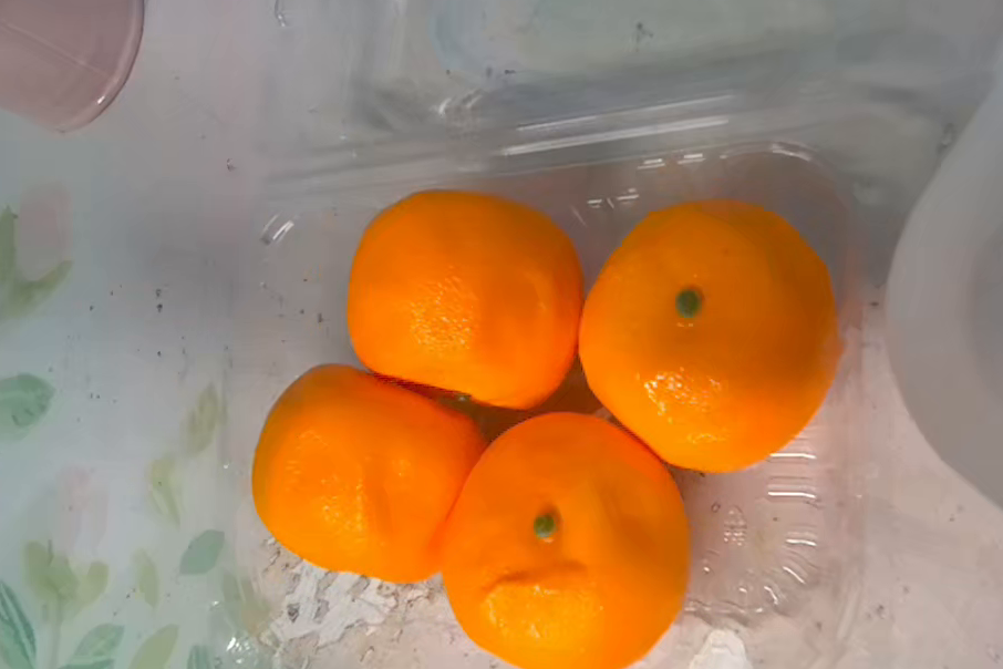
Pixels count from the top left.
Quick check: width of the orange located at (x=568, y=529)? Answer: Looks like 7.1 centimetres.
